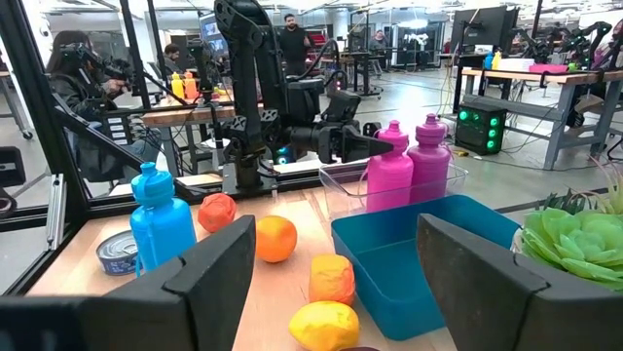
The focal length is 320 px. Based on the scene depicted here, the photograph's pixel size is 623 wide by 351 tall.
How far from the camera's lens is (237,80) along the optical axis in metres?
0.628

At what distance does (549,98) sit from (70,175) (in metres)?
3.841

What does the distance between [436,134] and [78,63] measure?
1.887 metres

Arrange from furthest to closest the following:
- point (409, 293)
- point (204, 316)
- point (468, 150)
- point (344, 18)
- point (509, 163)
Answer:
1. point (344, 18)
2. point (468, 150)
3. point (509, 163)
4. point (409, 293)
5. point (204, 316)

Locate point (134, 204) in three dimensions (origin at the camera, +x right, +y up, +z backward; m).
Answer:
(-0.383, -0.067, -0.690)

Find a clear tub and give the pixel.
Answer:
(342, 185)

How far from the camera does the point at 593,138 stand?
117.87 inches

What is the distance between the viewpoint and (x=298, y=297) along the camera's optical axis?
0.433 metres

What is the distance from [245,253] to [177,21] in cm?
494.1

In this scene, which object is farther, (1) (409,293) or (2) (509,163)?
(2) (509,163)

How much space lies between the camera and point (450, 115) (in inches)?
159.42

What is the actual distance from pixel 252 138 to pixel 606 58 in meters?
3.592

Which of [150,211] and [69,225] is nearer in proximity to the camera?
[150,211]

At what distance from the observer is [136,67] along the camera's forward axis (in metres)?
1.792

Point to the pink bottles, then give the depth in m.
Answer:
(389, 171), 0.513 m

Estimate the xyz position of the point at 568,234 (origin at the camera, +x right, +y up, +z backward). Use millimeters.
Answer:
(232, -55, -282)

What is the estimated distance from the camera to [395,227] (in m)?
0.532

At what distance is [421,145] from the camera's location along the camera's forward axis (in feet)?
1.801

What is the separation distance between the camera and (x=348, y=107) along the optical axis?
0.555 meters
